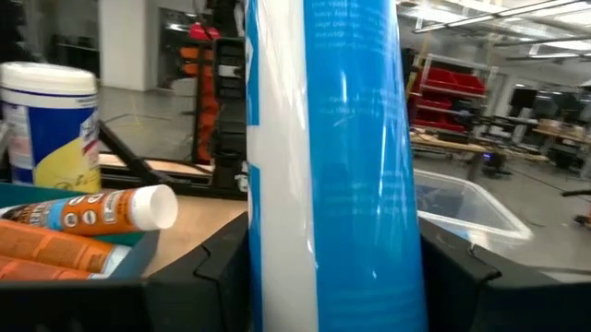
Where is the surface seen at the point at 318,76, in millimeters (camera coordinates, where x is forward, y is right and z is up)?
(74, 5, 23)

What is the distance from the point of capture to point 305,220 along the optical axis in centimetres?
6.9

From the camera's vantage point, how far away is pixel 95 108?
1.554 feet

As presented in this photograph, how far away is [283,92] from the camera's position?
0.07 meters

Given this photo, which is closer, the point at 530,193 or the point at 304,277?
the point at 304,277

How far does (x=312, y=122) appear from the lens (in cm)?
7.2

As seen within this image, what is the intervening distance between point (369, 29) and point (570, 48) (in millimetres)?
6180

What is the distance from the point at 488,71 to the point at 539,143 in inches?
53.65

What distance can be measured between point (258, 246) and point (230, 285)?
1.1cm

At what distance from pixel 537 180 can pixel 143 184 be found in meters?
5.44

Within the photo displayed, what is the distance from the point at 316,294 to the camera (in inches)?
2.64

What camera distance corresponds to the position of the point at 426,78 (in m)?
3.96

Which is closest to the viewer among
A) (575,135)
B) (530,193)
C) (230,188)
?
(230,188)

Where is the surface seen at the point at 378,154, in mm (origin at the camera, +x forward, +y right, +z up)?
(72, 20, 3)

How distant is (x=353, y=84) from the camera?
0.241ft

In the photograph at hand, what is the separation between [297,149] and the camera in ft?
0.24

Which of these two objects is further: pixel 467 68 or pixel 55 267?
pixel 467 68

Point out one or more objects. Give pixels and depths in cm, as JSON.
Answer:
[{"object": "wipes canister", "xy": [51, 124], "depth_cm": 42.1}, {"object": "orange tube", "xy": [92, 211], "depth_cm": 31.9}]
